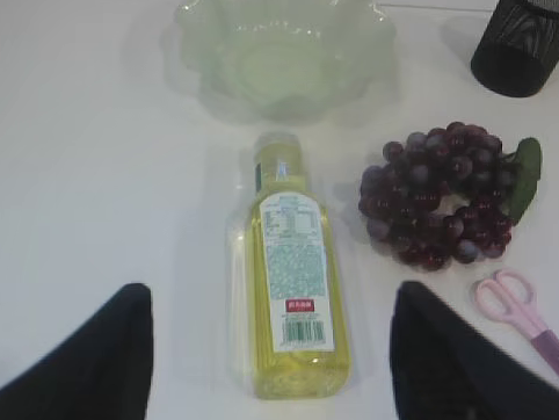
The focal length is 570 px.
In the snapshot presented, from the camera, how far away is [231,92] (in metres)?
0.55

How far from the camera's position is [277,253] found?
38.3 centimetres

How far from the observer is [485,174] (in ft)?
1.55

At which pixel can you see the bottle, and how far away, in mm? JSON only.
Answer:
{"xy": [295, 268], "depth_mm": 376}

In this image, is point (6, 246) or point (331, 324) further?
point (6, 246)

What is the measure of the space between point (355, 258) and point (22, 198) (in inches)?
10.69

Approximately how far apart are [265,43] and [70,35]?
0.666ft

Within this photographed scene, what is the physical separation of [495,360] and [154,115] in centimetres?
47.3

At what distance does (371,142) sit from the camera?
0.54 m

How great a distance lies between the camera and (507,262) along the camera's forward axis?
47.3cm

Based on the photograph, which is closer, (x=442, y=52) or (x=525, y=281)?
(x=525, y=281)

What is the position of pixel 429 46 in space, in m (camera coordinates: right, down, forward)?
(0.166, -0.180, 0.628)

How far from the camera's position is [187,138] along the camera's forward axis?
51.3 centimetres

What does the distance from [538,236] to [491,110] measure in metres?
0.15

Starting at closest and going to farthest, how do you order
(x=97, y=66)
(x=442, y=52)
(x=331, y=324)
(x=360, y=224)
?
1. (x=331, y=324)
2. (x=360, y=224)
3. (x=97, y=66)
4. (x=442, y=52)

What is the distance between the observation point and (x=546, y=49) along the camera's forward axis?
0.56 m

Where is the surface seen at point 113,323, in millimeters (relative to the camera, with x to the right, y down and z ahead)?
(-29, 19, 99)

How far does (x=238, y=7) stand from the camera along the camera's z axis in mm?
578
